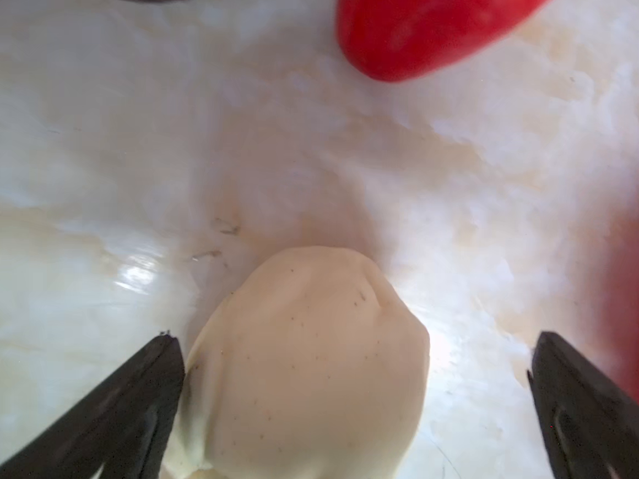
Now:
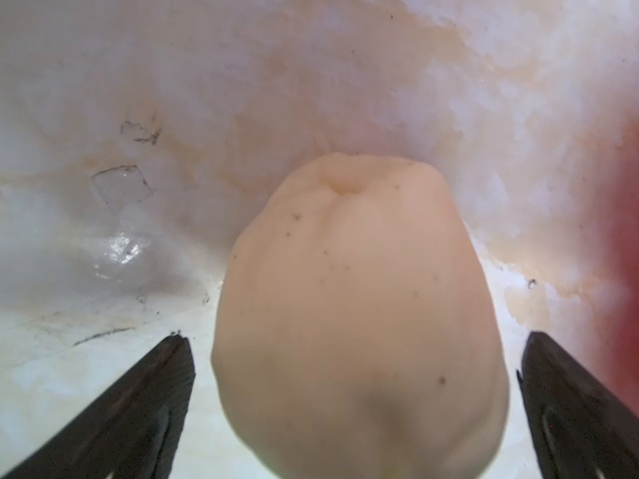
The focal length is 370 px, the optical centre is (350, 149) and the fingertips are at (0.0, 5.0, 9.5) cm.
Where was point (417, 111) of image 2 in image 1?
[440, 209]
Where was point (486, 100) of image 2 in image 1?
[496, 200]
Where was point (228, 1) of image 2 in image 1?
[298, 129]
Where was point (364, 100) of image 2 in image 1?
[398, 201]
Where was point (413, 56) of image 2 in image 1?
[438, 167]
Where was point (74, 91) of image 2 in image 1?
[180, 196]
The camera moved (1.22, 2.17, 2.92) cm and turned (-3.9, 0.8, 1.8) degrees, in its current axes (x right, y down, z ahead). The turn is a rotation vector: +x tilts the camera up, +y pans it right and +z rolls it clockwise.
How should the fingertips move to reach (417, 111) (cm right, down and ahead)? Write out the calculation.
Match in image 1: (440, 209)
Lens distortion: small, but non-square pixels can throw off triangulation
Depth by eye ≈ 11.5 cm
Right of the camera = (x - centre x) · depth / focal length = (417 - 350) · 11.5 / 370 = 2.1 cm
Down from the camera = (y - centre y) · depth / focal length = (111 - 149) · 11.5 / 370 = -1.2 cm
From the fingertips = (right, down, depth) - fingertips = (2.1, -1.2, 11.5) - (0.0, 5.0, 9.5) = (2.1, -6.2, 2.0) cm
Between the fingers? no
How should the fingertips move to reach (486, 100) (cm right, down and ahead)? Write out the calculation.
Match in image 1: (496, 200)
Lens distortion: small, but non-square pixels can throw off triangulation
Depth by eye ≈ 12.0 cm
Right of the camera = (x - centre x) · depth / focal length = (486 - 350) · 12.0 / 370 = 4.4 cm
Down from the camera = (y - centre y) · depth / focal length = (100 - 149) · 12.0 / 370 = -1.6 cm
From the fingertips = (right, down, depth) - fingertips = (4.4, -1.6, 12.0) - (0.0, 5.0, 9.5) = (4.4, -6.6, 2.5) cm
Between the fingers? no
